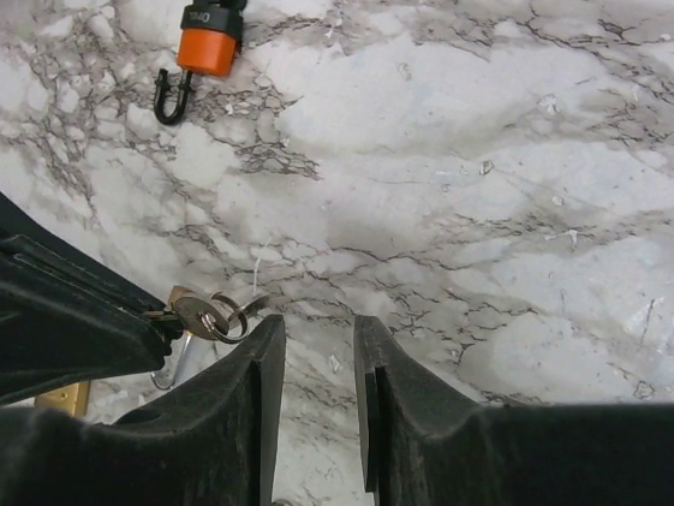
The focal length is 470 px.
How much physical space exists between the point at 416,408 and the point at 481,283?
0.642 ft

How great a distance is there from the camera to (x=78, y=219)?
1.285ft

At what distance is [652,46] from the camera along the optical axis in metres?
0.236

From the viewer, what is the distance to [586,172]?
0.795 feet

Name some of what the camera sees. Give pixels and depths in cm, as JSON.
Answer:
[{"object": "orange lock", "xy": [209, 41], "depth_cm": 32.5}]

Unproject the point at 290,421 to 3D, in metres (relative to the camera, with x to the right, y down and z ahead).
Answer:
(-0.030, 0.106, 0.297)

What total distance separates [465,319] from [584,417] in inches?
9.19

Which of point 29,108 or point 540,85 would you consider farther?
point 29,108

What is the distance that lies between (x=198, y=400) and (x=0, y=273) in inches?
2.73

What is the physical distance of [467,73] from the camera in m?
0.272

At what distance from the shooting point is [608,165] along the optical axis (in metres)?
0.239

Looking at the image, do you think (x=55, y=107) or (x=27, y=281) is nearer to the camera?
(x=27, y=281)

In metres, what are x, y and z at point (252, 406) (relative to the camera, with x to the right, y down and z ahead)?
(-0.016, 0.030, 0.091)

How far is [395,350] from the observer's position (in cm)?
10.8

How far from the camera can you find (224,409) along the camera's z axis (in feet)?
0.251

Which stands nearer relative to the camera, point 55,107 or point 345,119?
point 345,119

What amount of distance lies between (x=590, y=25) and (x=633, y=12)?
0.78 inches

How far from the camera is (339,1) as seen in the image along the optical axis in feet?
1.021
